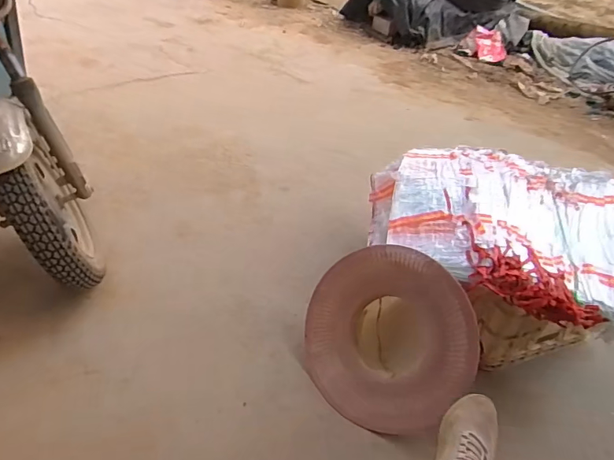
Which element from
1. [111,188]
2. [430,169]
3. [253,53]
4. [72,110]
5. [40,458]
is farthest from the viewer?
[253,53]

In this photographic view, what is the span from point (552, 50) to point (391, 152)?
1.474 metres

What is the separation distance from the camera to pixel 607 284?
923 mm

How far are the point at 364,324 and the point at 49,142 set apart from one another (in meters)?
0.855

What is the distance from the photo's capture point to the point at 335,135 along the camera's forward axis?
1.802 meters

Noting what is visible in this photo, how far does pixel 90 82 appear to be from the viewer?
220.9cm

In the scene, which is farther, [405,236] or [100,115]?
[100,115]

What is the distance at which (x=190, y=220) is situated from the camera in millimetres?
1545

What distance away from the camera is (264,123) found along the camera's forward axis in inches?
78.88

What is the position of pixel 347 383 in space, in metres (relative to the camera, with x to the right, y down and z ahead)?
(0.093, 0.350, 1.025)

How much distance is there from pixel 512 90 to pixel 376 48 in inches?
33.63

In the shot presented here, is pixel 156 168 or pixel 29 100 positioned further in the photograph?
pixel 156 168

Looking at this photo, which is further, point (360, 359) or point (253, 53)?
point (253, 53)

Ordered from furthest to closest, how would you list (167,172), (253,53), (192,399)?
(253,53) → (167,172) → (192,399)

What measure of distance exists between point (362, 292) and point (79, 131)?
1.578 meters

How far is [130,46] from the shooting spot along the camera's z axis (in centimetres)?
251.2

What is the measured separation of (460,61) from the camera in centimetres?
260.4

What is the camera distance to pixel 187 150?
1977mm

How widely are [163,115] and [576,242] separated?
1.788 meters

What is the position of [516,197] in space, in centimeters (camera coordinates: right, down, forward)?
(49.2, -7.7, 105.2)

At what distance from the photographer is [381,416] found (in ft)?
3.169

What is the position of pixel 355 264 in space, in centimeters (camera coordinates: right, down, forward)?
(12.3, 8.7, 113.6)

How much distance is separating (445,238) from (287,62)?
1833mm
